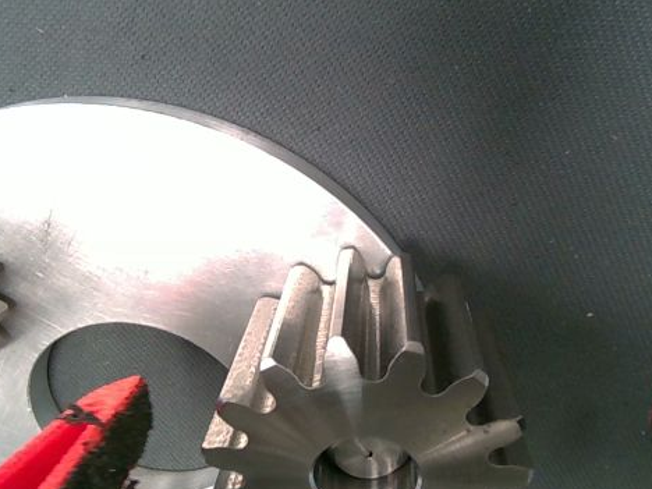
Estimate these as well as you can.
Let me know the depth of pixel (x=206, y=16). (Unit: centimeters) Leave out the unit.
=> 9.2
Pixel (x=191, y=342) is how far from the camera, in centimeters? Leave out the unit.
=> 12.0
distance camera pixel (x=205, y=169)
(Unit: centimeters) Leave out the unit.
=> 9.6
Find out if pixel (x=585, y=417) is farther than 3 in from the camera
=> yes
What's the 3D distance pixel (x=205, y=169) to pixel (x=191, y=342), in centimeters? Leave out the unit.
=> 4.3
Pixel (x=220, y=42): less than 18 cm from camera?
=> yes
